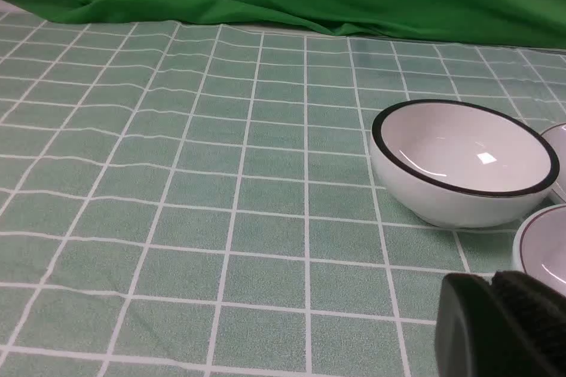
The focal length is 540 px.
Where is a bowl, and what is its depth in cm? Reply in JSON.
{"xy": [468, 167], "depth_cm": 37.8}
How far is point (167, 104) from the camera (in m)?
0.467
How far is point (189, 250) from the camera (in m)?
0.324
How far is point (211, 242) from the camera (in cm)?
33.0
